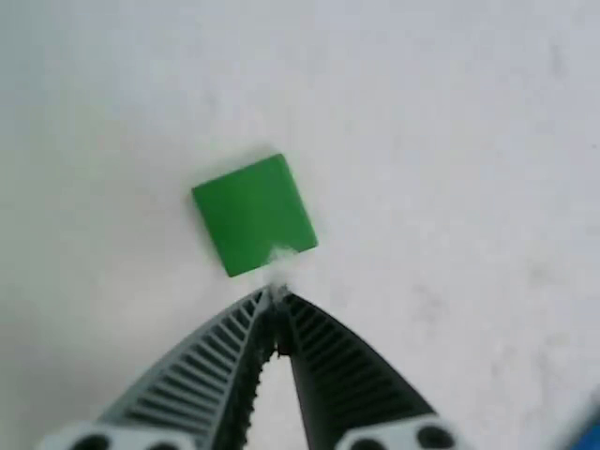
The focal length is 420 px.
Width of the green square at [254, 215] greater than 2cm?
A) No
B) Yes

B

